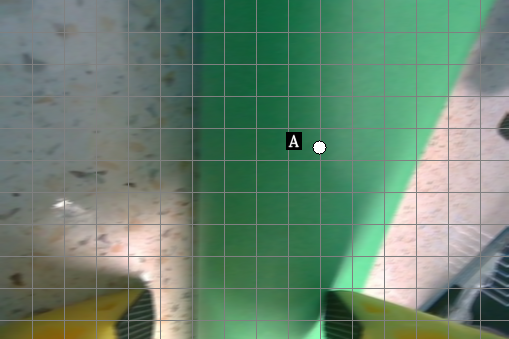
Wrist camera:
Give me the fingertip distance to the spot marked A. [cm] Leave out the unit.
5.1
